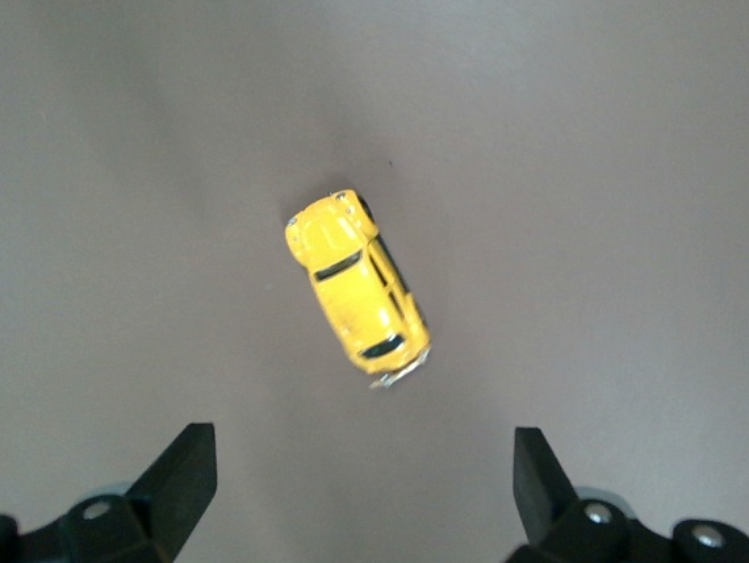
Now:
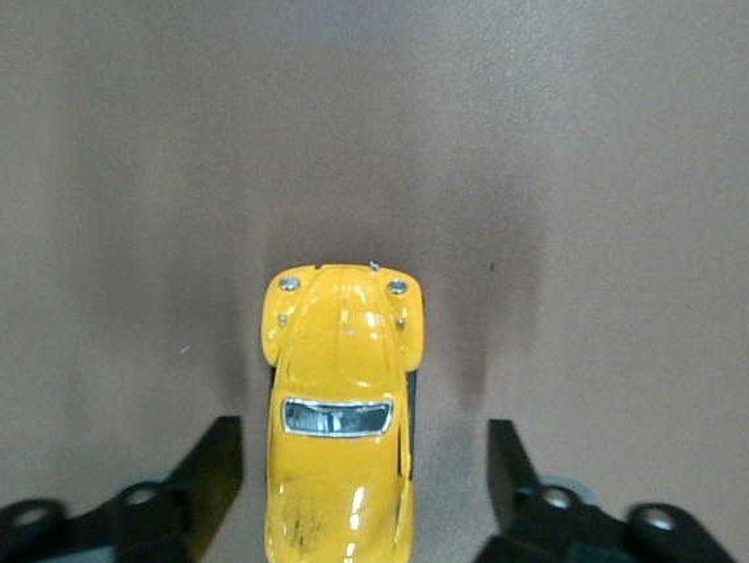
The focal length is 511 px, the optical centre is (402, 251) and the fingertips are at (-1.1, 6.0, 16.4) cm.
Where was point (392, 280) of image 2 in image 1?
[337, 195]
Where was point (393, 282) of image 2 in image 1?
[337, 195]
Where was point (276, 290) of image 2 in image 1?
[288, 228]
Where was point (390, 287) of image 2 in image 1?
[337, 198]
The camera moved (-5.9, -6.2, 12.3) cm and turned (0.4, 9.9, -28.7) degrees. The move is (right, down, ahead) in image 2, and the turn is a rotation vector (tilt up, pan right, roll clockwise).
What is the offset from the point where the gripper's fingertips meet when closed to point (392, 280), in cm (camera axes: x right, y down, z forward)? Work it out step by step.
In image 1: (337, 195)
Lens distortion: small
Corrected for the turn = (337, 195) rotated by (-0.4, -9.9, 28.7) degrees = (284, 150)
Disparity in y = 150 − 280 = -130 px
Pixels from centre = 150 − 251 = -101 px
Depth = (focal length × move down − pixels from centre × move ahead) / disparity = (511 × (-6.2) − (-101) × 12.3) / (-130) = (-3168.2 − (-1242.3)) / (-130) = -1925.9 / (-130) = 14.8 cm
Right of the camera = (x − centre x) × depth / focal length = (392 − 402) × 14.8 / 511 = -0.3 cm
Down from the camera = (y − centre y) × depth / focal length = (280 − 251) × 14.8 / 511 = 0.8 cm
From the fingertips = (right, down, depth) − fingertips = (-0.3, 0.8, 14.8) − (-1.1, 6.0, 16.4) = (0.8, -5.2, -1.6) cm
Between the fingers? no
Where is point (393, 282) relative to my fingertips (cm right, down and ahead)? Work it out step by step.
In image 1: (337, 195)
Lens distortion: small
Corrected for the turn = (337, 195) rotated by (-0.4, -9.9, 28.7) degrees = (284, 150)
Disparity in y = 150 − 282 = -132 px
Pixels from centre = 150 − 251 = -101 px
Depth = (focal length × move down − pixels from centre × move ahead) / disparity = (511 × (-6.2) − (-101) × 12.3) / (-132) = (-3168.2 − (-1242.3)) / (-132) = -1925.9 / (-132) = 14.6 cm
Right of the camera = (x − centre x) × depth / focal length = (393 − 402) × 14.6 / 511 = -0.3 cm
Down from the camera = (y − centre y) × depth / focal length = (282 − 251) × 14.6 / 511 = 0.9 cm
From the fingertips = (right, down, depth) − fingertips = (-0.3, 0.9, 14.6) − (-1.1, 6.0, 16.4) = (0.8, -5.1, -1.8) cm
Between the fingers? no
